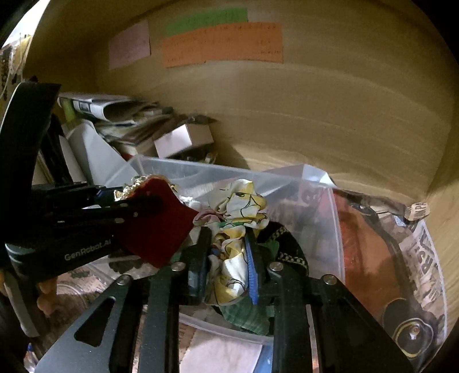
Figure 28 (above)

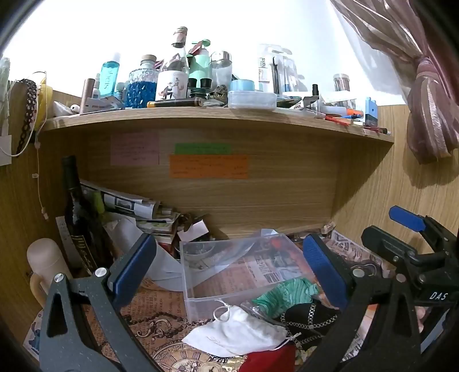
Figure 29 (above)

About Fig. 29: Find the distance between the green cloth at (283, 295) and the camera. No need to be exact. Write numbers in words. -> Twenty-three centimetres
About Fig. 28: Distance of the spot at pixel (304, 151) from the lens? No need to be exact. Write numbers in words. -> Twenty-five centimetres
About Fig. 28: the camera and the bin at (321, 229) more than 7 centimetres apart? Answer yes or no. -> Yes
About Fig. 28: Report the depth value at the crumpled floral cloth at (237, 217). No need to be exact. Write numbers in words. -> Twelve centimetres
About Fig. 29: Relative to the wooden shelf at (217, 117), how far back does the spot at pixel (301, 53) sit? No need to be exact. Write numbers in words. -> Twenty centimetres
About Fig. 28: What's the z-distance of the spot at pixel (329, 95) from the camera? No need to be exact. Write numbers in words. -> Nineteen centimetres
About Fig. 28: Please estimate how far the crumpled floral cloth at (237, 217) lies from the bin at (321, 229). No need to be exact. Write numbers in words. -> Eleven centimetres
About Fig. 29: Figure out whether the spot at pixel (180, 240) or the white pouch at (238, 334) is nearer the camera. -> The white pouch at (238, 334)
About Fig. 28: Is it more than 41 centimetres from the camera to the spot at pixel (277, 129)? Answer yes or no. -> No
